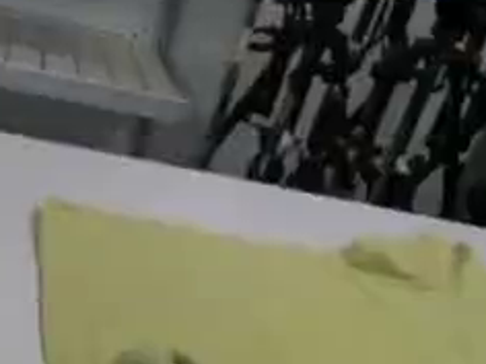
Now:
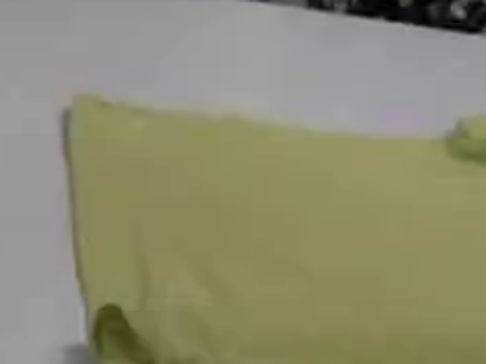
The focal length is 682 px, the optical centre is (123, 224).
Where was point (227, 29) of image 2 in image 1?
[188, 208]
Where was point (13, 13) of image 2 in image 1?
out of view
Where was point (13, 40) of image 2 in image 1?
out of view
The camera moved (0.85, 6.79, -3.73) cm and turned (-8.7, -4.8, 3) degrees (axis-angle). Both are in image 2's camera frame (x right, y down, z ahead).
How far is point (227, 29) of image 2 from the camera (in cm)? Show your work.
Same point in image 1: (188, 208)
Lens distortion: small
With the camera's turn undone = (188, 208) rotated by (8.7, 4.8, -3) degrees = (244, 97)
Shift in y = 97 - 29 = 68 px
Pixels from centre = 97 - 224 = -127 px
Depth = (focal length · move down - pixels from centre · move ahead) / shift = (682 · 6.79 - (-127) · (-3.73)) / 68 = (4630.78 - 473.71) / 68 = 4157.07 / 68 = 61.1 cm
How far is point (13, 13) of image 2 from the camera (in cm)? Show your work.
Same point in image 1: out of view, so can't triangulate
Estimated depth ≈ 55.0 cm
